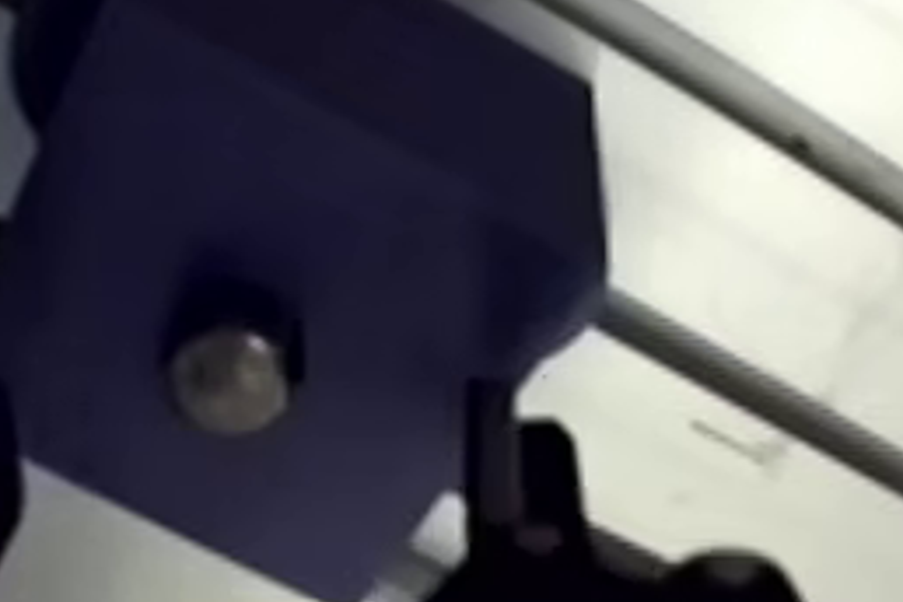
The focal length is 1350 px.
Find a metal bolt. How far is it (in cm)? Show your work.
Position in the image: (229, 365)
Edges: (173, 381), (288, 381)
Size in the image = 288 - 173 = 115 px
True size ≈ 1.6 cm
Depth = focal length * true size / size in the image = 1350 * 1.6 / 115 = 18.8 cm
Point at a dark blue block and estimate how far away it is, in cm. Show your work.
Position in the image: (320, 155)
Edges: (42, 125), (517, 380)
Size in the image = sqrt((517 - 42)^2 + (380 - 125)^2) = 539 px
True size ≈ 7.2 cm
Depth = focal length * true size / size in the image = 1350 * 7.2 / 539 = 18.0 cm
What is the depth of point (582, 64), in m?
0.235
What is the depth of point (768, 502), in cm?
27.7
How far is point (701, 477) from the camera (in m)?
0.275
